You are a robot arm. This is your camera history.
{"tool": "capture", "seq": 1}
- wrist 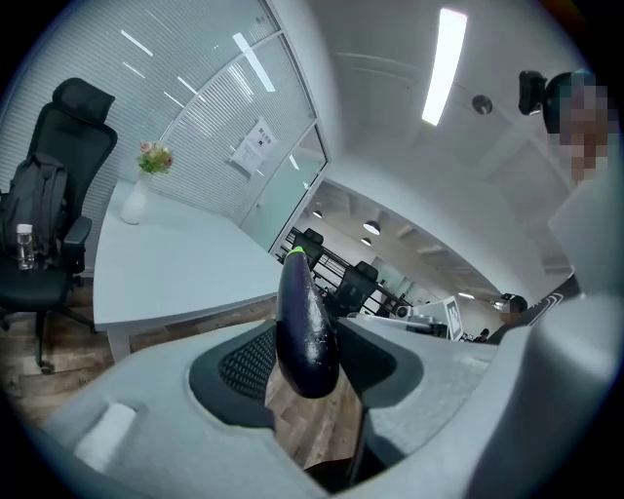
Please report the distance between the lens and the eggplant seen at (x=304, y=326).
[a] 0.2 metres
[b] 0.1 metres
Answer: b
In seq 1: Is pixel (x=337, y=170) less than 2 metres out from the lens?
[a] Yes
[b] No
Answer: b
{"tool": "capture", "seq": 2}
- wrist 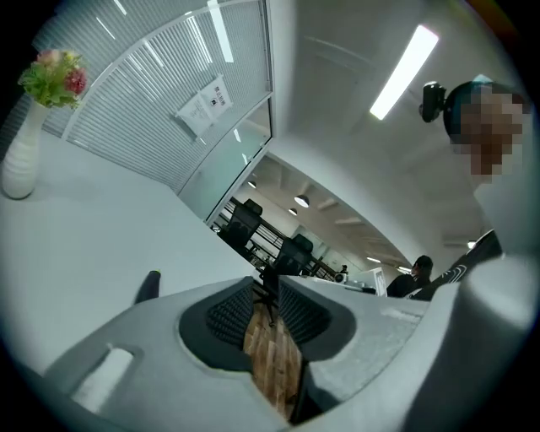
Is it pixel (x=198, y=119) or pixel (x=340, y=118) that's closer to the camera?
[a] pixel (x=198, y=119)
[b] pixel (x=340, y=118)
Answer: a
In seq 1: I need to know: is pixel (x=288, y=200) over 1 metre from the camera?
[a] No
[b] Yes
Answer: b
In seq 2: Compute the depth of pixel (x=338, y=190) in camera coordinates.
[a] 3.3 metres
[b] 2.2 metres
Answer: b
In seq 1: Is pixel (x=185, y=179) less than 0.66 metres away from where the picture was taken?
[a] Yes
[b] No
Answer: b
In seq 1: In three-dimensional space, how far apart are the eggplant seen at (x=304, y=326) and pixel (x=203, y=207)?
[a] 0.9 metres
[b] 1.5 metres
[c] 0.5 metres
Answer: b
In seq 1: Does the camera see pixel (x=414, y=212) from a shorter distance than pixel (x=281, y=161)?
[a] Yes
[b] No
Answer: b
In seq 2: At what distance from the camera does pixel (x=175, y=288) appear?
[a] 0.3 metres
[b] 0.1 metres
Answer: a
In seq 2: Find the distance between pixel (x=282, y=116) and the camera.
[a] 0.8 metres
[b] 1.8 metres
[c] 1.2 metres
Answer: b
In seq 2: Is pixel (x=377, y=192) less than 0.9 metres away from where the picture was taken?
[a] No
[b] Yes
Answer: a
